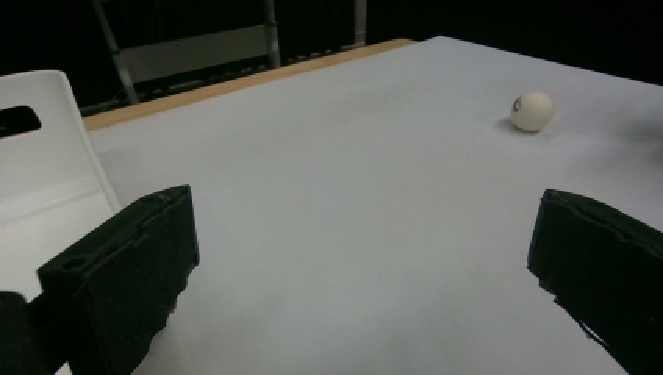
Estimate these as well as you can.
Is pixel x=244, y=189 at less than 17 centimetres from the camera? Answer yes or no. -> no
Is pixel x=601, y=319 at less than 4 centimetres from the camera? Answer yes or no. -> no
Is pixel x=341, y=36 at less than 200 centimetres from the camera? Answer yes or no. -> no
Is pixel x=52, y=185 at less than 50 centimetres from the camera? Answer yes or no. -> yes
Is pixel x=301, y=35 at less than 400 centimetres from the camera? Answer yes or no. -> yes
